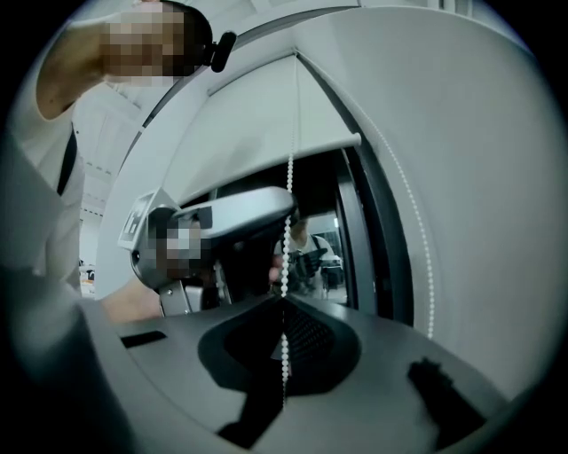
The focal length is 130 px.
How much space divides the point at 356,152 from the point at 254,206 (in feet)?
0.825

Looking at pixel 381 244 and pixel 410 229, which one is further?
pixel 381 244

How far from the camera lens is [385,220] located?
18.2cm

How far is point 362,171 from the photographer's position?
0.221 meters

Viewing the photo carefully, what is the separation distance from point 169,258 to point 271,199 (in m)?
0.095

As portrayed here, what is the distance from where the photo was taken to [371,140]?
207 millimetres

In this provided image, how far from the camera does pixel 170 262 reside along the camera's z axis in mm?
86

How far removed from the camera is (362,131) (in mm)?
231

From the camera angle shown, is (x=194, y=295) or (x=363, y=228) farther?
(x=363, y=228)

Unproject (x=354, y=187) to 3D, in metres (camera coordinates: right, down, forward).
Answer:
(0.141, -0.079, 0.250)

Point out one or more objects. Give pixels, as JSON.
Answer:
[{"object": "chain", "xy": [287, 238]}]

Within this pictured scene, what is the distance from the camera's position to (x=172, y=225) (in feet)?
0.291

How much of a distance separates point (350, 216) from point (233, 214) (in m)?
0.218

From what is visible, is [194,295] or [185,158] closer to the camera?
[194,295]

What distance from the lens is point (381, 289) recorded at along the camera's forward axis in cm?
18.6

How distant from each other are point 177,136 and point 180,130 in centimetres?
5.5

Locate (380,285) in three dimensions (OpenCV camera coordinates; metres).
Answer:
(0.161, 0.100, 0.188)

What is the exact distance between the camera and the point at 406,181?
0.452 feet
